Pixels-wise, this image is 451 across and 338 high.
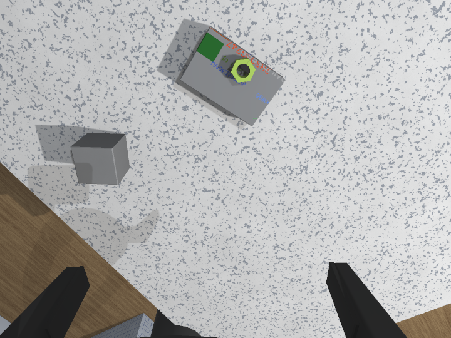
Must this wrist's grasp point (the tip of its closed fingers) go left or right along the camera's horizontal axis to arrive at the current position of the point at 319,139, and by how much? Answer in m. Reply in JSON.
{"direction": "right", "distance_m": 0.111}

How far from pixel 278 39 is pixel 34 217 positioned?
1316 millimetres

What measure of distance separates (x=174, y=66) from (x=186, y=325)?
0.391 meters

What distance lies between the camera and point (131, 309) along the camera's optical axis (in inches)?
58.78

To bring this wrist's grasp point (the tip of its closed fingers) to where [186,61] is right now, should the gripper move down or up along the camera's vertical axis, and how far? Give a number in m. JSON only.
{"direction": "up", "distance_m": 0.144}

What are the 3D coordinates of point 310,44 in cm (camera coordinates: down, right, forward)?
(-11.9, 8.1, 29.2)

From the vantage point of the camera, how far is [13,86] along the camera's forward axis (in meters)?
0.315

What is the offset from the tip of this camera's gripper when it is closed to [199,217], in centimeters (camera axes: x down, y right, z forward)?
(2.3, -2.7, 27.5)

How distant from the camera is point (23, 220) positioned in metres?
1.263

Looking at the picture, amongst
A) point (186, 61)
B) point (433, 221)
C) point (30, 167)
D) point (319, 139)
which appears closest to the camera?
point (186, 61)

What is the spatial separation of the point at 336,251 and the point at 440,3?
29.4cm

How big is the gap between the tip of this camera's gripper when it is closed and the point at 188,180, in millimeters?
256

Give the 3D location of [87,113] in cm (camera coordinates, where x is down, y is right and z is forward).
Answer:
(-6.0, -14.8, 32.6)

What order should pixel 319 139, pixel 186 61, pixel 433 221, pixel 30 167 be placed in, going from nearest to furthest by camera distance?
pixel 186 61 < pixel 319 139 < pixel 30 167 < pixel 433 221

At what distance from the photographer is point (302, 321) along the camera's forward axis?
46.8 centimetres

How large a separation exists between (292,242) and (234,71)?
0.237m

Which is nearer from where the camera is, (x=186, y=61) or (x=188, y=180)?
(x=186, y=61)

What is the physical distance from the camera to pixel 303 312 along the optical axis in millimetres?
459

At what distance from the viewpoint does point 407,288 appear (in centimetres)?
43.3

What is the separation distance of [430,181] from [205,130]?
27.0 centimetres

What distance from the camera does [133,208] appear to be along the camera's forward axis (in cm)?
38.0

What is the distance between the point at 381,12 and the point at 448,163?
0.620ft

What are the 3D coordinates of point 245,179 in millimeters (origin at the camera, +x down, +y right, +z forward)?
(11, 24, 358)

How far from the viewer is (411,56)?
29.5 centimetres

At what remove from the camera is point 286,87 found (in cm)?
31.0

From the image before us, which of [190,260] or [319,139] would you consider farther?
[190,260]
